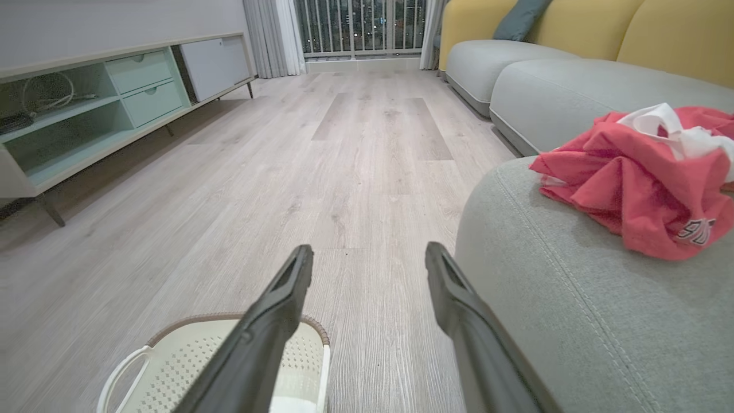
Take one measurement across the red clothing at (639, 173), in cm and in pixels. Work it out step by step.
Physical span ≈ 9.8 cm
Endpoints: (618, 234), (652, 138)
Span in the image = √((652 - 618)² + (234 - 138)²) = 102 px
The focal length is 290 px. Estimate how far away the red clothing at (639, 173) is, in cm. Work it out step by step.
Depth = focal length × physical span / span in the image = 290 × 9.8 / 102 = 27.9 cm
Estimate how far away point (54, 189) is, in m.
1.300
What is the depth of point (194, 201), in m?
1.133
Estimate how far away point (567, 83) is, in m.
1.009
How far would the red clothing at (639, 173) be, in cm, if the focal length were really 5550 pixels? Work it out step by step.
Depth = focal length × physical span / span in the image = 5550 × 9.8 / 102 = 533.2 cm
